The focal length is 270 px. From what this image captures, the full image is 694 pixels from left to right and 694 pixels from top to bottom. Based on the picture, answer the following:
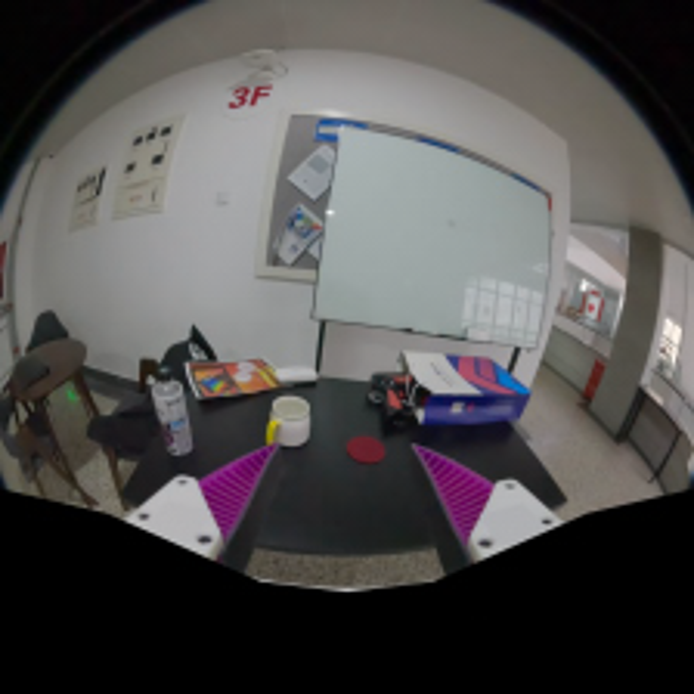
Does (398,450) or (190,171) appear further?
(190,171)

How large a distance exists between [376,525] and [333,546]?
0.092 metres

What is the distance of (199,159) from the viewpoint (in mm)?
1141

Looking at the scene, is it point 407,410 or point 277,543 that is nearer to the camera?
point 277,543

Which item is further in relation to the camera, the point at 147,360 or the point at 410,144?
the point at 147,360

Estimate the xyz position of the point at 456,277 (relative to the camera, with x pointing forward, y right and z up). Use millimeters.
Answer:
(1109, 486, 305)

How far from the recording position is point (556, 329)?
384.3 cm

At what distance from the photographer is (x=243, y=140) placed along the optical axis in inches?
44.70

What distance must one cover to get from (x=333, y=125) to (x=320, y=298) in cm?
103.9

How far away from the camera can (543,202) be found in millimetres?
1023

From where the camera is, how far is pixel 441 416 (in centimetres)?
71.8

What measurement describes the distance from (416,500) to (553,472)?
6.647ft

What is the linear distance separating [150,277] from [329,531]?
5.885ft

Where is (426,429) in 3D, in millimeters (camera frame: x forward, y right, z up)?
(698, 215, -227)

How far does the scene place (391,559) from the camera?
947 millimetres

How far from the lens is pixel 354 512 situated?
42.2 cm

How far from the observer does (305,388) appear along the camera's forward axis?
2.646 feet

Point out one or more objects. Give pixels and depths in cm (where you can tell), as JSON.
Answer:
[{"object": "pale yellow cup", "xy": [289, 419], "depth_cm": 53.2}, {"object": "clear water bottle", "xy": [168, 404]}, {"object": "orange-covered book", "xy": [230, 379], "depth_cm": 76.4}, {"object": "dark chair", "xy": [119, 432]}, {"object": "dark table", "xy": [348, 497], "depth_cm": 45.6}, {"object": "small red disc", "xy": [373, 444], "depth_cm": 61.0}]
